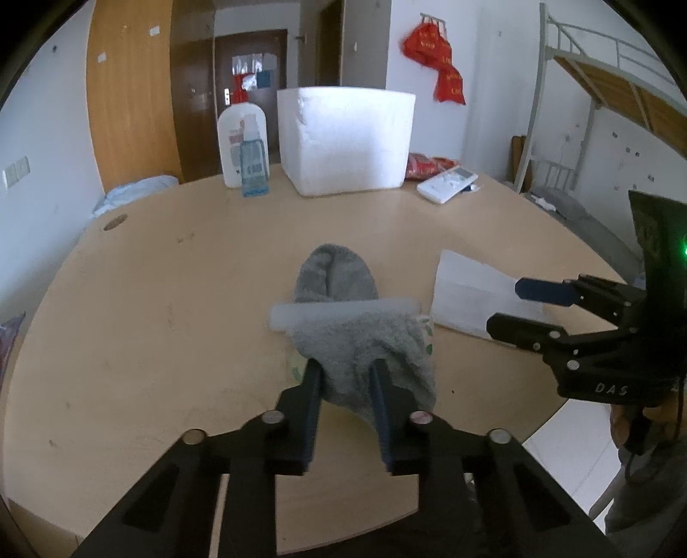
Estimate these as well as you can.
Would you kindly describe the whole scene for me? A light wooden table in a white-walled room holds a grey cloth, a white roll, a sheet of white paper, a white box, two bottles and a white remote-like device. Black gripper jaws reach in from the bottom, and another black gripper is visible on the right. In the background there are a wooden cabinet, a door, red items hanging on the wall and a bunk bed.
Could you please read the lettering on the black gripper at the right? It reads "DAS".
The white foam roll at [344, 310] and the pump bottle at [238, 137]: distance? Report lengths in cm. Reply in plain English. Somewhere around 34.3 centimeters.
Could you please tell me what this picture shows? It shows black gripper jaws in front of a grey cloth and a white roll on a wooden table, with bottles and a white box further back.
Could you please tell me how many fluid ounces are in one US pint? There are 16 US fluid ounces in one US pint.
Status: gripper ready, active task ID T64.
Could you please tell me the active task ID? T64
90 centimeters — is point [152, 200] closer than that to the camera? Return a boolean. True
